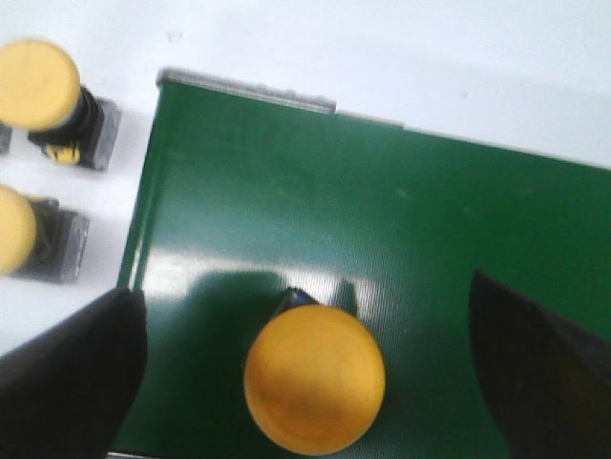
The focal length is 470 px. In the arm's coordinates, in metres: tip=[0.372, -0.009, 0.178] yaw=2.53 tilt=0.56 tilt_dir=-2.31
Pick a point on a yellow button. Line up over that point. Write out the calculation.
Yellow button: at (315, 380)
Going straight down, the gripper lands at: (302, 342)
Error right in the image ~ 0.004 m
Error up in the image ~ -0.009 m
Image right, in the arm's axes = (cos(yaw), sin(yaw)) = (cos(2.53), sin(2.53)) = (-0.819, 0.574)
Image up, in the arm's axes = (-sin(yaw), cos(yaw)) = (-0.574, -0.819)
Move = error right * image right + error up * image up = 0.004 * (-0.819, 0.574) + (-0.009) * (-0.574, -0.819) = (0.002, 0.010) m
Goal = tip + move = (0.372, -0.009) + (0.002, 0.010) = (0.374, 0.001) m
Length of the move = sqrt(0.002**2 + 0.010**2) = 0.010 m
Already lined up (within 0.02 m)? 0.010 < 0.02, so yes
